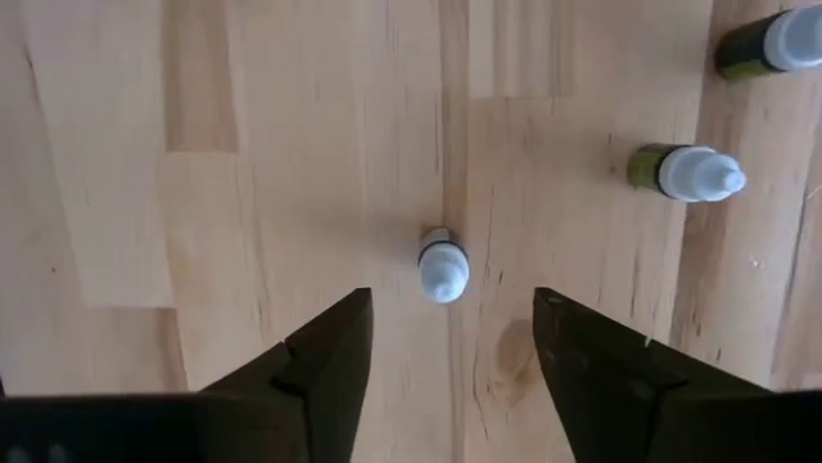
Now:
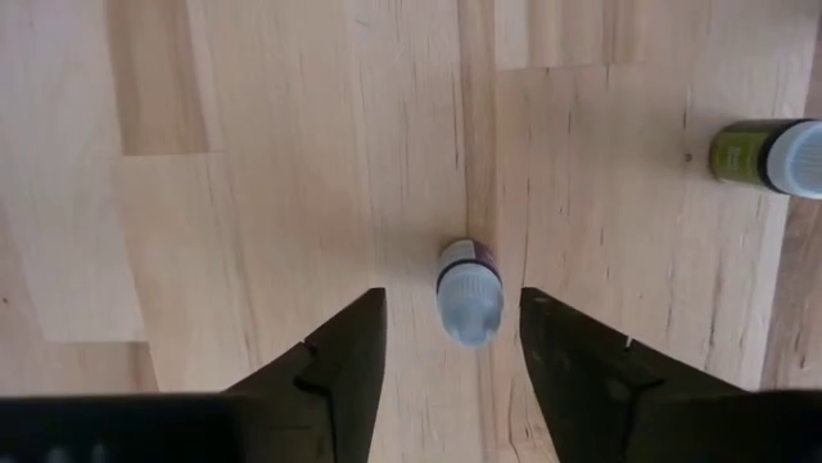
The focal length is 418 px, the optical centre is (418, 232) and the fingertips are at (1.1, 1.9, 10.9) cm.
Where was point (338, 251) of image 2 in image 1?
[340, 234]
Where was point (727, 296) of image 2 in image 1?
[643, 278]
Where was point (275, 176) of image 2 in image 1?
[291, 173]
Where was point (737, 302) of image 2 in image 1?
[651, 283]
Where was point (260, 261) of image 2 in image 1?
[275, 242]
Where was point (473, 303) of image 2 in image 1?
[446, 274]
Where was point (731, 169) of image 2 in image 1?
[641, 180]
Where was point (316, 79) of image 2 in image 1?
[328, 96]
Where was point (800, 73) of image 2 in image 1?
[692, 110]
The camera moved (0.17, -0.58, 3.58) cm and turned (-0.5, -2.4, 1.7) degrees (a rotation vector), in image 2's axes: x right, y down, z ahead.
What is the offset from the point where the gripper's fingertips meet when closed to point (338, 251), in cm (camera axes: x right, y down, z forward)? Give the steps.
In image 1: (340, 234)
Lens distortion: small
Without the rotation = (340, 234) rotated by (0.5, 2.4, -1.7) degrees = (358, 232)
Parallax in x = 358 − 338 = 20 px
Pixels from centre = 358 − 418 = -60 px
Depth = (focal length × move right − pixels from centre × move ahead) / parallax = (418 × 0.17 − (-60) × 3.58) / 20 = (71.06 − (-214.8)) / 20 = 285.86 / 20 = 14.3 cm
Right of the camera = (x − centre x) × depth / focal length = (338 − 418) × 14.3 / 418 = -2.7 cm
Down from the camera = (y − centre y) × depth / focal length = (251 − 232) × 14.3 / 418 = 0.7 cm
Offset = (right, down, depth) − fingertips = (-2.7, 0.7, 14.3) − (1.1, 1.9, 10.9) = (-3.8, -1.2, 3.4) cm
If I closed now, would that point be between the fingertips? no
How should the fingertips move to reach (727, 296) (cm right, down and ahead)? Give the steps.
In image 1: (643, 278)
Lens distortion: small
Without the rotation = (643, 278) rotated by (0.5, 2.4, -1.7) degrees = (667, 268)
Parallax in x = 667 − 727 = -60 px
Pixels from centre = 667 − 418 = 249 px
Depth = (focal length × move right − pixels from centre × move ahead) / parallax = (418 × 0.17 − 249 × 3.58) / (-60) = (71.06 − 891.42) / (-60) = -820.36 / (-60) = 13.7 cm
Right of the camera ≈ 10.3 cm
Down from the camera ≈ 2.1 cm
Offset = (right, down, depth) − fingertips = (10.3, 2.1, 13.7) − (1.1, 1.9, 10.9) = (9.2, 0.2, 2.8) cm
If I closed now, would that point be between the fingertips? no
